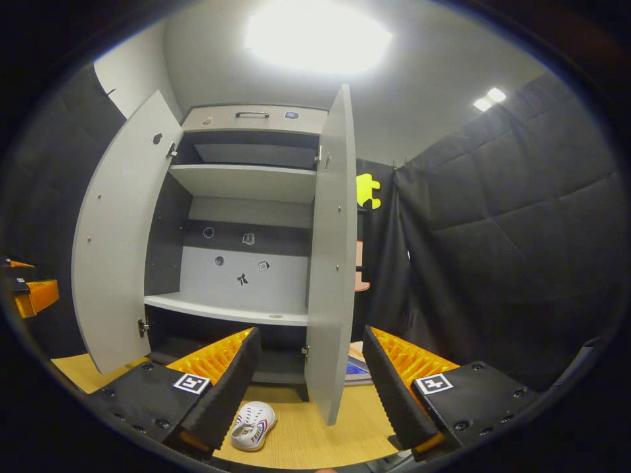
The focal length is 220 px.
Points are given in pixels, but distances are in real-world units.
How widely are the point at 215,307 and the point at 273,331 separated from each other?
0.805ft

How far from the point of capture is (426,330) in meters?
0.879

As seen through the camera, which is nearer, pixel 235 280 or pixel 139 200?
pixel 139 200

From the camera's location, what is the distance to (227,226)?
754mm

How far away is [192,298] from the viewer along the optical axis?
66.5 centimetres

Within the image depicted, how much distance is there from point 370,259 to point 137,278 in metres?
1.102

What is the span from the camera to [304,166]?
2.589 feet

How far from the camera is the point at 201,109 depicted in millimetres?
540

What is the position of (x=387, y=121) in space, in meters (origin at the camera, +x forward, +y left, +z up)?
(1.442, -0.608, 1.109)

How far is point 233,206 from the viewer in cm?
77.5

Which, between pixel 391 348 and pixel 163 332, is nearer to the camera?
pixel 391 348

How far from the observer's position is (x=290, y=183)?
2.116 ft

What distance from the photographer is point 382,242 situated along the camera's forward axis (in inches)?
47.58

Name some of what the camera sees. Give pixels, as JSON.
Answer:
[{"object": "white shoe", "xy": [252, 425]}]

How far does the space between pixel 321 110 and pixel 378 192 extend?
2.606 ft

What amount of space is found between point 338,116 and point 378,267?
98.2cm

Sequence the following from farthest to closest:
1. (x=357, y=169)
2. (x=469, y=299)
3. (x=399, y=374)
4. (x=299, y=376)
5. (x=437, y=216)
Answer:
(x=357, y=169) > (x=437, y=216) > (x=469, y=299) > (x=299, y=376) > (x=399, y=374)

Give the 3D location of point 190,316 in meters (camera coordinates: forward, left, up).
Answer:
(0.627, 0.467, -0.339)
